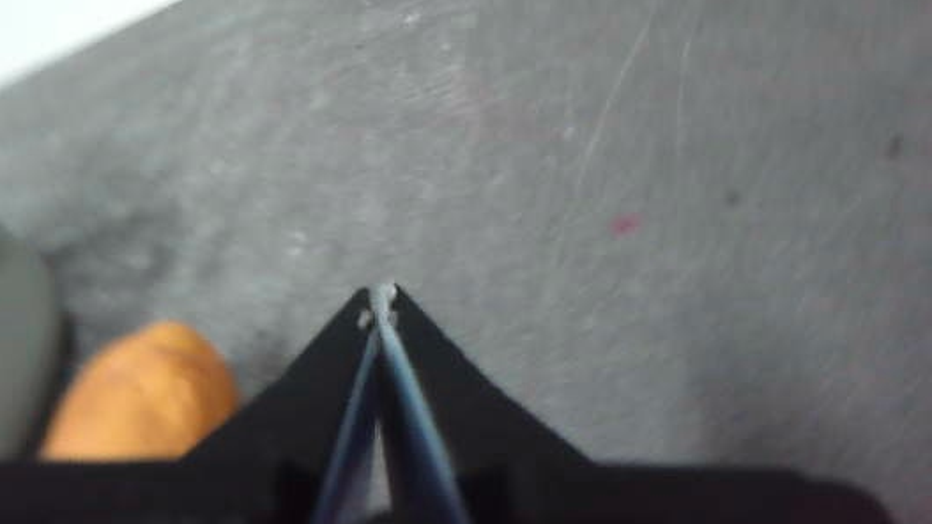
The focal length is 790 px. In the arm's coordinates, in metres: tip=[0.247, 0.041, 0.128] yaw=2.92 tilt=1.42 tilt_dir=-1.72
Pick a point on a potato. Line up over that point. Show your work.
Potato: at (145, 395)
Where the gripper would land: below the image
Gap right in the image ≈ -0.120 m
Gap up in the image ≈ 0.085 m
Image right, in the arm's axes = (cos(yaw), sin(yaw)) = (cos(2.92), sin(2.92)) = (-0.976, 0.220)
Image up, in the arm's axes = (-sin(yaw), cos(yaw)) = (-0.220, -0.976)
Move = gap right * image right + gap up * image up = -0.120 * (-0.976, 0.220) + 0.085 * (-0.220, -0.976) = (0.098, -0.109) m
Goal = tip + move = (0.247, 0.041) + (0.098, -0.109) = (0.345, -0.068) m
Distance to move = sqrt(0.098^2 + (-0.109)^2) = 0.147 m
Lined up before the move (within 0.02 m)? 0.147 >= 0.02, so no
